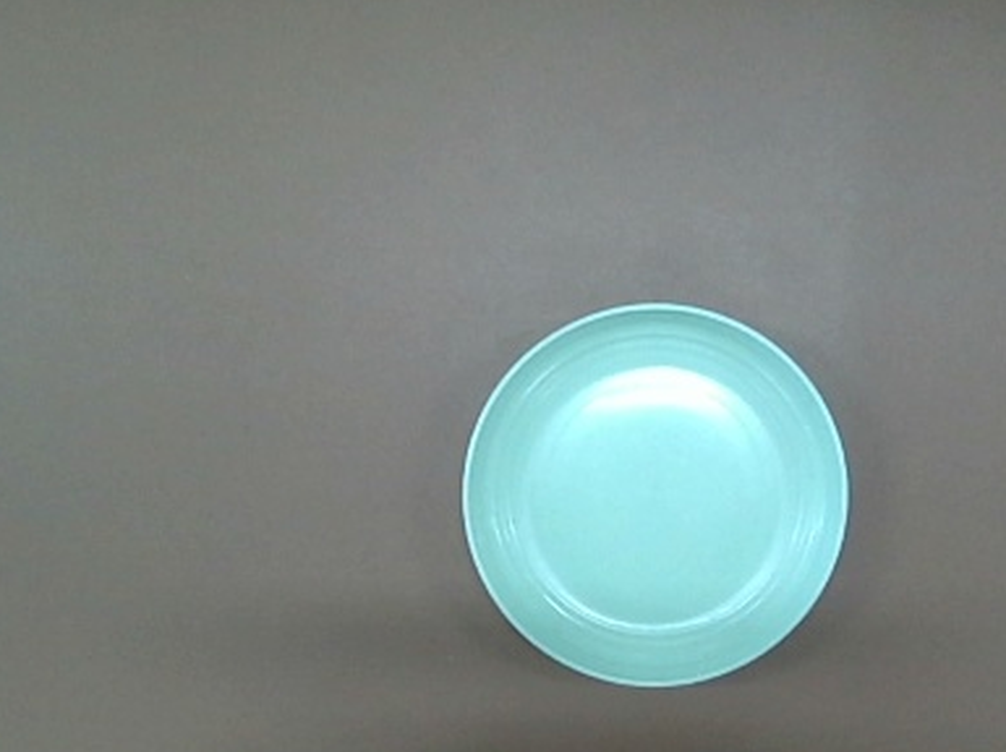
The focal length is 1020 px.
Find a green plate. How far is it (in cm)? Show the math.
Pixel: (657, 463)
Edge pixels: (463, 496), (847, 496)
Apparent span = 847 - 463 = 384 px
Actual span: about 19.8 cm
Depth = focal length * actual span / apparent span = 1020 * 19.8 / 384 = 52.6 cm
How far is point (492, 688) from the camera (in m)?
0.556
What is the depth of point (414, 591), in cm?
55.3
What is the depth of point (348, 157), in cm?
53.5
